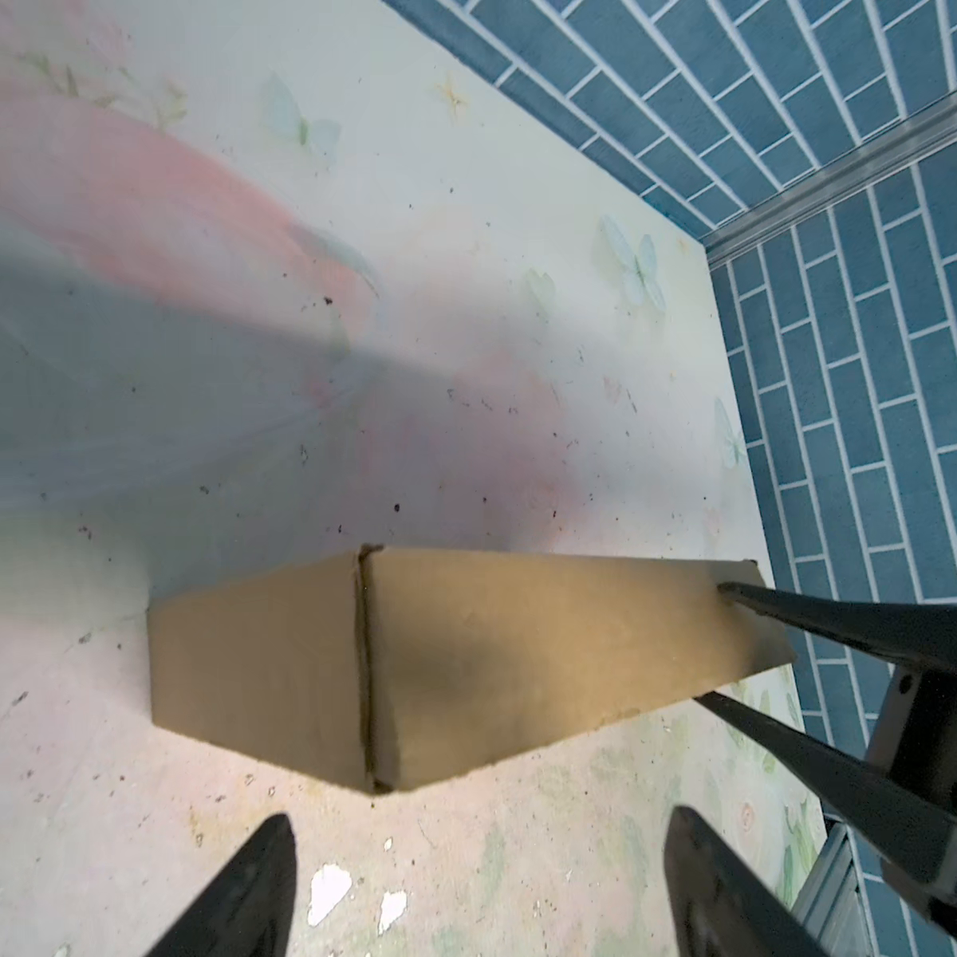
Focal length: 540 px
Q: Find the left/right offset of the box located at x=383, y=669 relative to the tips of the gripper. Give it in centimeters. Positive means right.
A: -1.5
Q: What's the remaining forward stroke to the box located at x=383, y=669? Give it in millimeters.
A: 12
